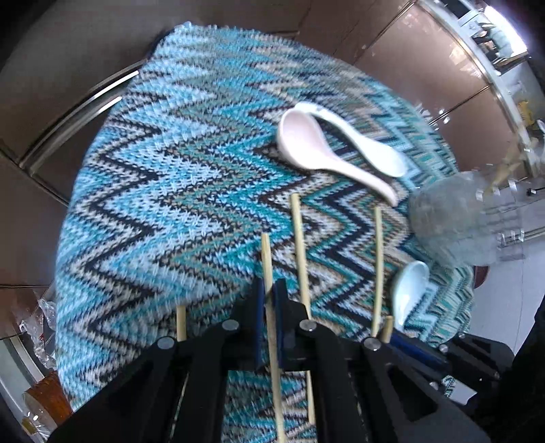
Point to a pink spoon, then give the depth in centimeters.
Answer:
[303, 147], 15.0 centimeters

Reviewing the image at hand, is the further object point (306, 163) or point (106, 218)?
point (306, 163)

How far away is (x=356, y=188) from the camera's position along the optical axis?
0.576 ft

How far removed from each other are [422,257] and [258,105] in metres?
0.238

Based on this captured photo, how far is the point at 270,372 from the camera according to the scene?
122mm

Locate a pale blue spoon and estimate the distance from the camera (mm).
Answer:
[409,290], 161 mm

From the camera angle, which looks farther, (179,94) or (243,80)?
(243,80)

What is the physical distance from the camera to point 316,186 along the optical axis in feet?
0.531

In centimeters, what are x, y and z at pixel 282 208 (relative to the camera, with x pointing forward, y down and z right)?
(14.9, -1.5, 0.9)

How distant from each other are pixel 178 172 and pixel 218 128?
4.8cm

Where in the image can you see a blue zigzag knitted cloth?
[164,177]

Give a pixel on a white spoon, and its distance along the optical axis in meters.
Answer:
(371, 147), 0.187 meters

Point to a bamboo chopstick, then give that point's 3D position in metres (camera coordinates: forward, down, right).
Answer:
(266, 256), at (0.135, 0.017, -0.002)

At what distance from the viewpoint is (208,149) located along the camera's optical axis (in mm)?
139

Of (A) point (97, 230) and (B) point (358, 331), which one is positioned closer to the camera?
(A) point (97, 230)

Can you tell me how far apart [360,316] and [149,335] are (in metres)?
0.159

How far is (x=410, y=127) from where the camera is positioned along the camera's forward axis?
0.248 meters

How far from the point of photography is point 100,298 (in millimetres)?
96

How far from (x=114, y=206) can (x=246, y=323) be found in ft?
0.366

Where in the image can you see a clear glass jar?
[453, 218]

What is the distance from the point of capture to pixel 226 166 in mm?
141

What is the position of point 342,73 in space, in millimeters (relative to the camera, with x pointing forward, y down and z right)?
(215, -213, 99)

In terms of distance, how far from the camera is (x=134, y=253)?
0.111 m
